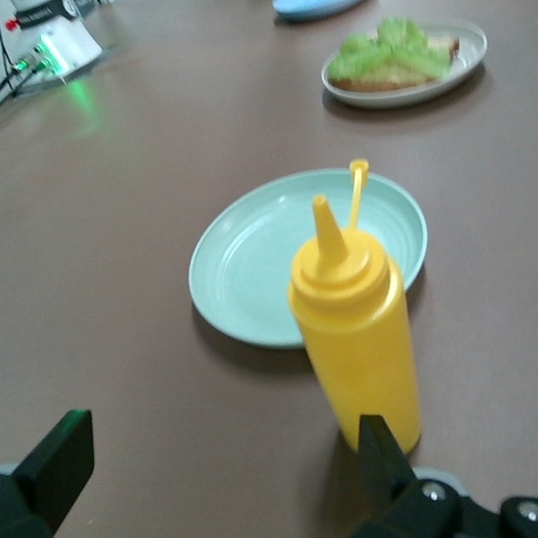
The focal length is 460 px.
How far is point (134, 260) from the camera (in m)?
0.473
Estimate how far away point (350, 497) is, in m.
0.253
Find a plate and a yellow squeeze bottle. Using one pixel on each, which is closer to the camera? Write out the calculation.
Plate: at (242, 256), depth ≈ 41.4 cm
Yellow squeeze bottle: at (347, 296), depth ≈ 16.5 cm
Depths: 16.5 < 41.4
Closer: yellow squeeze bottle
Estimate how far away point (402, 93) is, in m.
0.500
